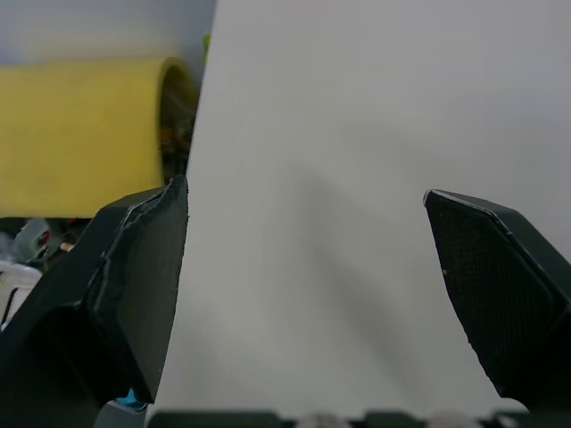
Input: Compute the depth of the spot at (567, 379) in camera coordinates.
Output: 0.055 meters
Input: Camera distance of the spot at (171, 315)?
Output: 0.080 meters
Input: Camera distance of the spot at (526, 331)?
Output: 0.061 meters
